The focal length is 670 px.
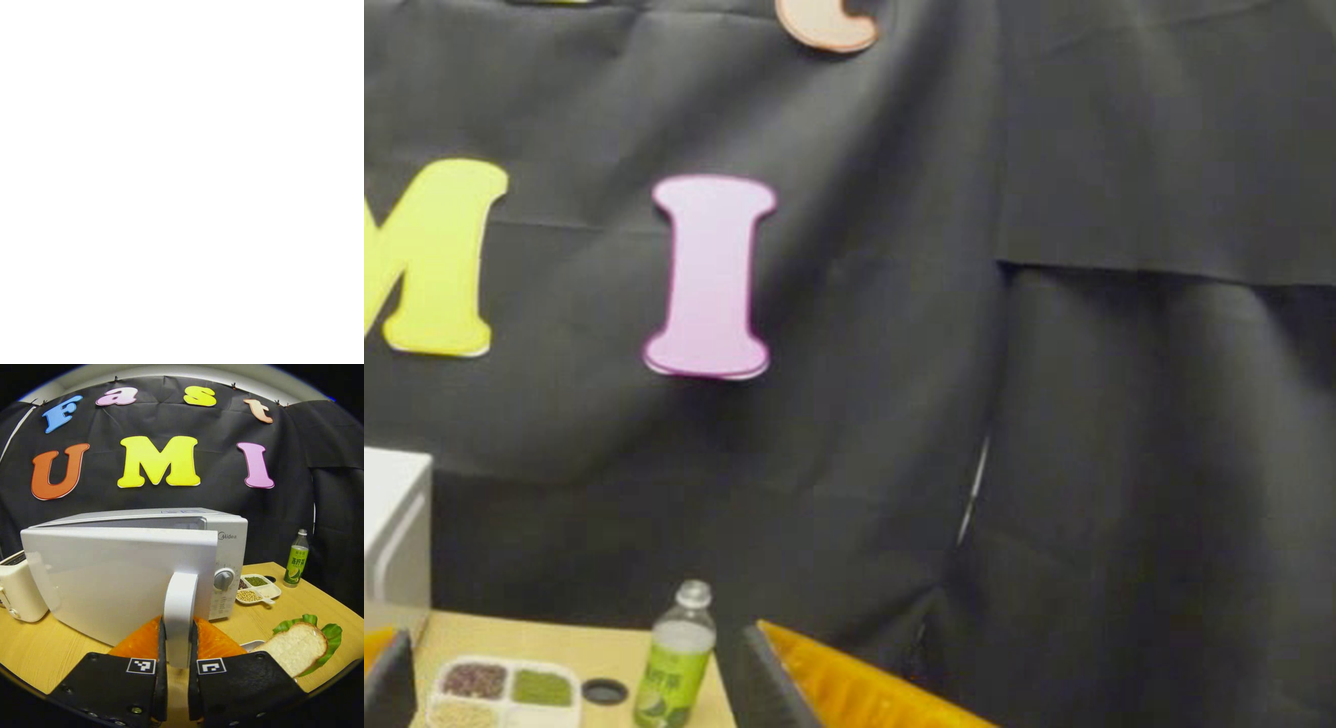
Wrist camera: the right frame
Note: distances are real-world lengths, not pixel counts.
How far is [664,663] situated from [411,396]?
1.767 ft

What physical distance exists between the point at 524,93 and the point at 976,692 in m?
1.14

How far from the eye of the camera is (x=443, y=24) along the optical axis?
0.66 meters

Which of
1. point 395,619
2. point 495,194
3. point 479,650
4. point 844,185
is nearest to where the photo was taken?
point 395,619

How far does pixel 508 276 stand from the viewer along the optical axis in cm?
75.6

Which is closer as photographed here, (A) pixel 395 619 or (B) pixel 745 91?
(A) pixel 395 619

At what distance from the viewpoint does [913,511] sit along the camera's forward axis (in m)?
0.95

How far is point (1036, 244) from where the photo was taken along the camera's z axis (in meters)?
0.90

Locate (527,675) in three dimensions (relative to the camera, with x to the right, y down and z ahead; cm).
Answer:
(-31.1, 38.7, 55.8)

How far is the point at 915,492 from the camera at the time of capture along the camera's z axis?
3.108ft

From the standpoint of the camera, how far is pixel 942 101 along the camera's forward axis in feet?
3.06

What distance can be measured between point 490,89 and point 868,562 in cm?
93.6

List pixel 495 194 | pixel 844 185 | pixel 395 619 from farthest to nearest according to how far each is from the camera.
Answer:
pixel 844 185, pixel 495 194, pixel 395 619

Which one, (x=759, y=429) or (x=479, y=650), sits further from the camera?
(x=759, y=429)

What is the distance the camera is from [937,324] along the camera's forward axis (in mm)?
941

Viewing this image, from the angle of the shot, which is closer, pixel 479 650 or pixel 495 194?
pixel 479 650

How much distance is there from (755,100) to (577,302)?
41.3cm

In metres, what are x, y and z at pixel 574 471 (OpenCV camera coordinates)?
(-0.361, 0.166, 0.795)

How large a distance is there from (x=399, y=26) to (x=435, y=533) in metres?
0.84

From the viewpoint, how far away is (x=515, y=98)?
2.379 ft

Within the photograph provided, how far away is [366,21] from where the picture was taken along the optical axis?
61.0 cm

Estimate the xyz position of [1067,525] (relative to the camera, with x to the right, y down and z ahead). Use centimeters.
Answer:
(29.8, 21.6, 78.4)

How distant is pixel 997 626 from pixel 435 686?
0.72 m
